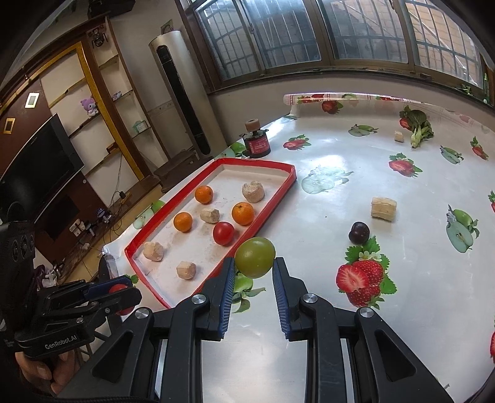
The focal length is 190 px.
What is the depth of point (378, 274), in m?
0.174
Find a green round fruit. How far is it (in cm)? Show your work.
Location: (255, 257)
Endpoints: (240, 272), (270, 241)
Apparent span = sqrt((270 - 240)**2 + (272 - 241)**2) = 43 px
True span ~ 2.8 cm
Depth = focal length * true span / apparent span = 190 * 2.8 / 43 = 12.4 cm
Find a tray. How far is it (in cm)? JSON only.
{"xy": [272, 201], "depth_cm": 27.7}
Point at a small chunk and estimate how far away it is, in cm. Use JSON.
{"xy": [399, 135], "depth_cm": 32.9}
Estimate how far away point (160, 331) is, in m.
0.063
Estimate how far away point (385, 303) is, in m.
0.149
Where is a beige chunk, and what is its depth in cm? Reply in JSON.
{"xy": [384, 208], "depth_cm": 20.9}
